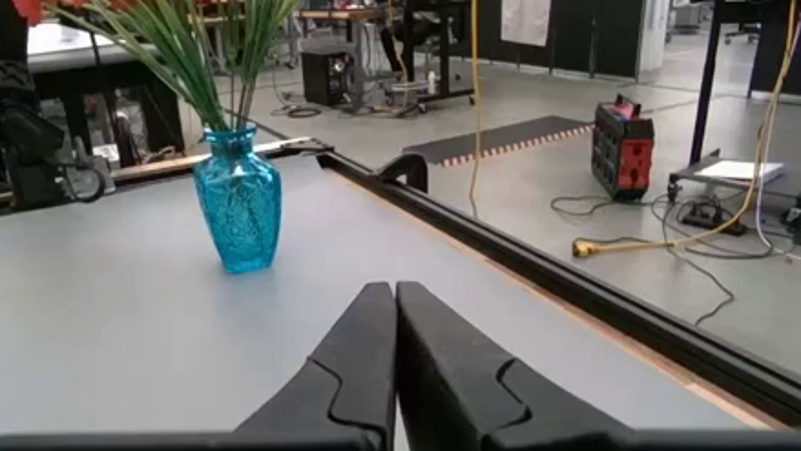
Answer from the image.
In the real world, the longest dimension of the blue vase at <239, 179> is about 12.7 centimetres.
The physical width of the blue vase at <239, 179> comes out to 7.3 centimetres.
From the look of it, the blue vase at <239, 179> is 51.9 centimetres from the camera.
